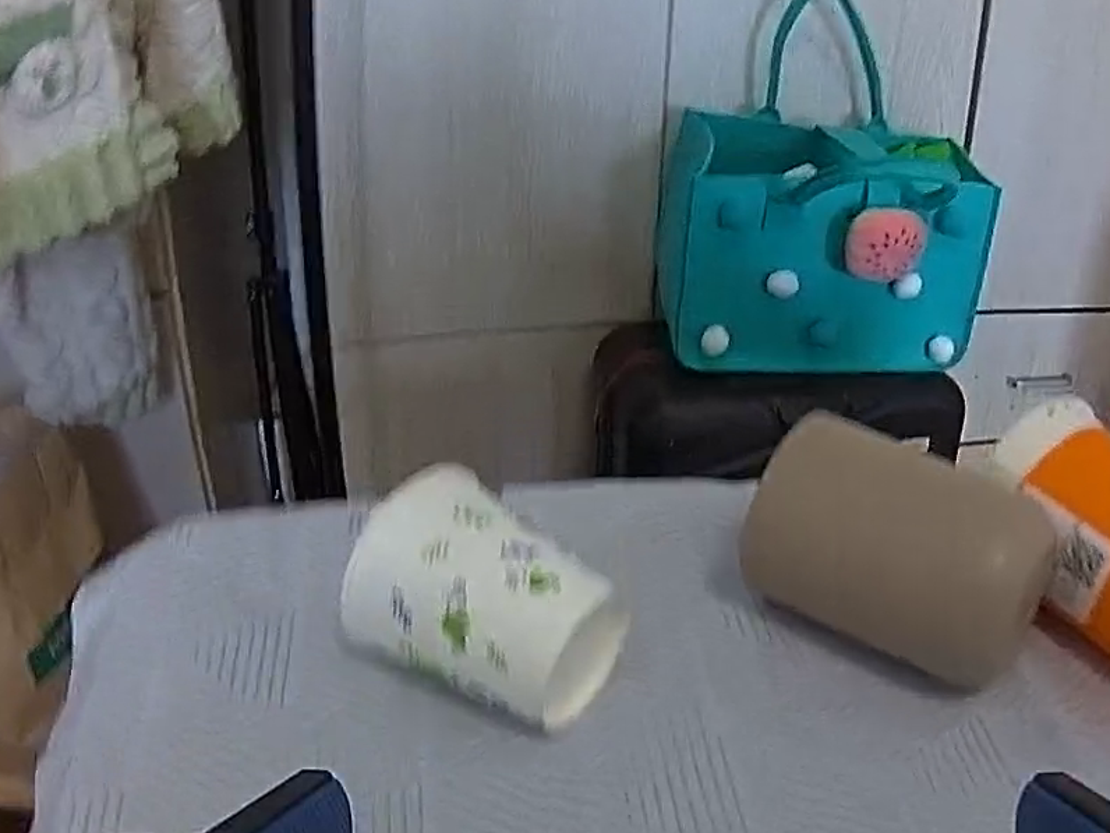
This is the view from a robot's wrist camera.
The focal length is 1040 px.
If this photo were printed on thin paper and viewed from the front, which side would the teal bag near (780, 278) be on, right or left?
[a] right [b] left
[a]
If a card slides sideways across the lens and the white paper cup near (453, 592) is still visible after the tan cup near (911, 554) is hidden, which side did the card come from, left or right?
[a] right [b] left
[a]
If a flashlight at the white paper cup near (453, 592) were aimed straight at the tan cup near (911, 554), which way across the photo would its beam point, right or left?
[a] right [b] left
[a]
To centre the teal bag near (780, 278) by extending the frame, which side should I extend, right or left?
[a] right [b] left
[a]
